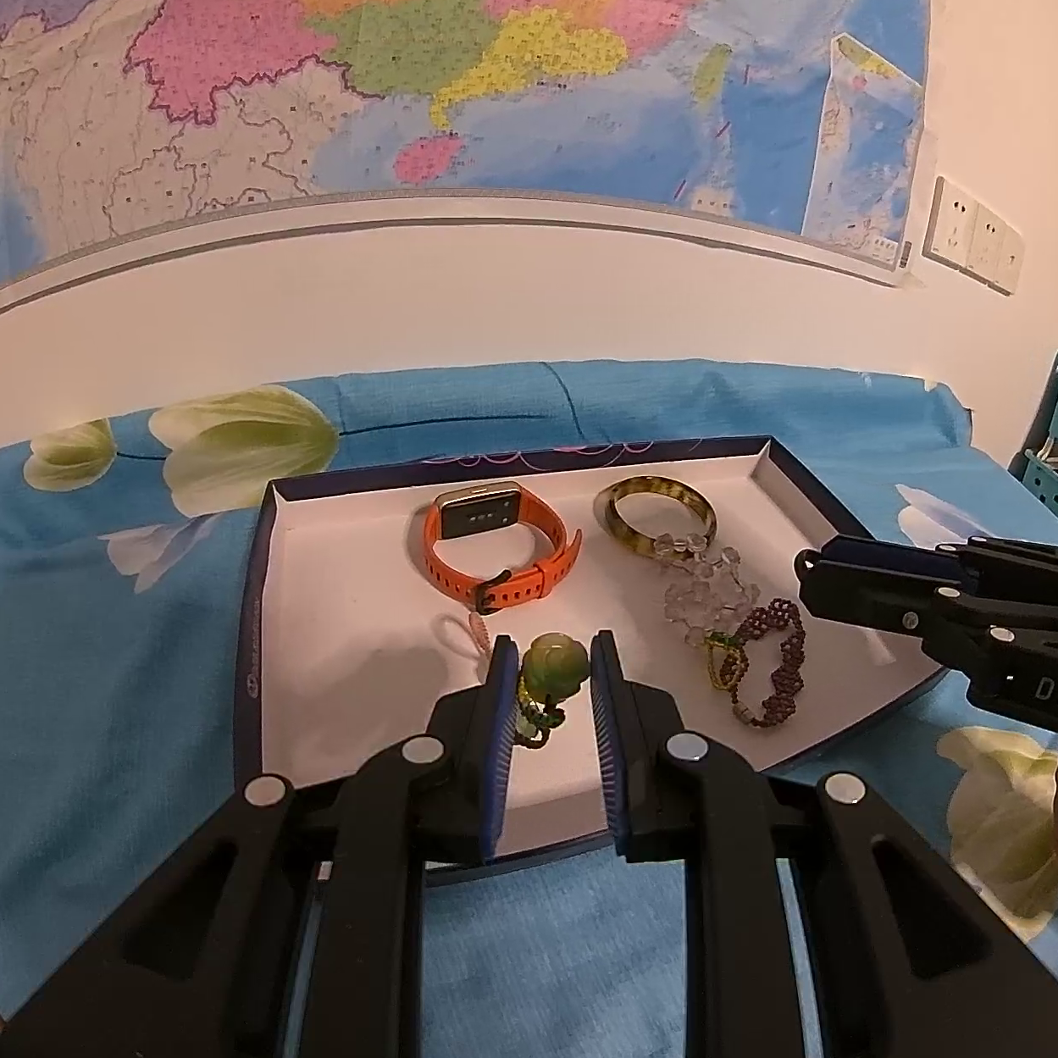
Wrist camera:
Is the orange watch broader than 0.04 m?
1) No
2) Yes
2)
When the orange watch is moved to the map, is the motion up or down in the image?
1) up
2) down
1)
